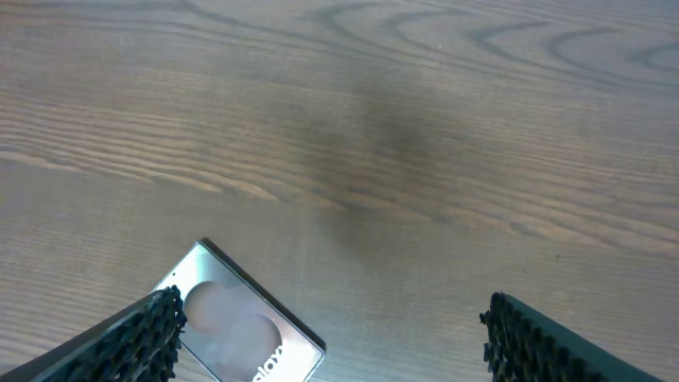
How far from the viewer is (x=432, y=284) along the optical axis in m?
0.33

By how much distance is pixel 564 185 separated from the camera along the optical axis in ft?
1.21

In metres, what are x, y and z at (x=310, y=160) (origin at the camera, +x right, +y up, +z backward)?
(-0.035, 0.033, -0.375)

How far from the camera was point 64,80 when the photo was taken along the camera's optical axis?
16.09 inches

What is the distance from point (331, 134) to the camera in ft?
1.27

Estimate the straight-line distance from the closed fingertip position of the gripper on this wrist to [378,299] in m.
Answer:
0.24

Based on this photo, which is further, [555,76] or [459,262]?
[555,76]

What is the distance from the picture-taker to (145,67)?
41.6cm

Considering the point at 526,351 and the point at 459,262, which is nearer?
the point at 526,351

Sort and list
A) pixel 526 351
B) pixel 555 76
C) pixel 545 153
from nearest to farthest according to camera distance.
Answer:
pixel 526 351
pixel 545 153
pixel 555 76

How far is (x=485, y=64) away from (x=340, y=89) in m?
0.18

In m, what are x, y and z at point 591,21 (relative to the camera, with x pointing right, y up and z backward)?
(0.323, 0.220, -0.443)

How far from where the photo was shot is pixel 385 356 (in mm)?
312

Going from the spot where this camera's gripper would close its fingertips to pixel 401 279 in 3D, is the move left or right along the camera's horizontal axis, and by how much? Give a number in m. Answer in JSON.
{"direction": "right", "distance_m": 0.058}

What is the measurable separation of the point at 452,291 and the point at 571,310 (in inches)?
4.48

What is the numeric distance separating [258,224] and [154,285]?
11.4 cm

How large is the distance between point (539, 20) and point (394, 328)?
42.5cm

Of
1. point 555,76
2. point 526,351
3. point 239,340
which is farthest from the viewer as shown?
point 555,76

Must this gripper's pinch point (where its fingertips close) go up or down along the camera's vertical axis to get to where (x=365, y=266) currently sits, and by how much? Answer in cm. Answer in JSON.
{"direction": "down", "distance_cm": 4.0}

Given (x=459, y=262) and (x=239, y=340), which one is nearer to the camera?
(x=239, y=340)

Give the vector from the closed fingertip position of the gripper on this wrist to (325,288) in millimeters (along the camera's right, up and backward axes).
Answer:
(-16, -59, -236)

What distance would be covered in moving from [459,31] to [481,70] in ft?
0.21

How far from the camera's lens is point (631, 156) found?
379mm

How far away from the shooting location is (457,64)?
41.9 cm

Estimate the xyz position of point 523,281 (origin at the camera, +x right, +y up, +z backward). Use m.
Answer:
(0.177, -0.088, -0.334)

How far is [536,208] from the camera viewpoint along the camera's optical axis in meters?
0.36

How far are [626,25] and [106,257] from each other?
0.67 metres
